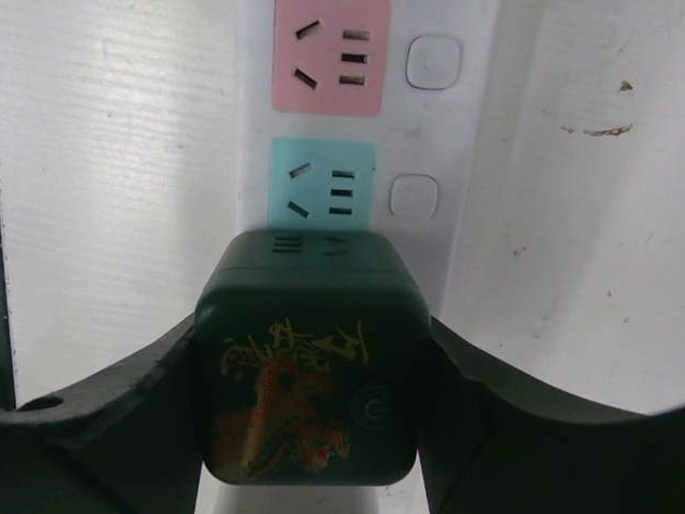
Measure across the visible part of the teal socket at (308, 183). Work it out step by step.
Real span: about 3.3 cm
Endpoints: (269, 182), (372, 185)
Span in the image = sqrt((372 - 269)^2 + (185 - 182)^2) = 103 px
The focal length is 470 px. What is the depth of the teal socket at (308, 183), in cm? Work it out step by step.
Distance from the camera = focal length * real span / span in the image = 470 * 3.3 / 103 = 15.1 cm
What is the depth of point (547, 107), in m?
0.172
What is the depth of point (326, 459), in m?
0.117
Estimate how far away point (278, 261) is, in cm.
12.2
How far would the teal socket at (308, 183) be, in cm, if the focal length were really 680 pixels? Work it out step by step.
Distance from the camera = focal length * real span / span in the image = 680 * 3.3 / 103 = 21.8 cm
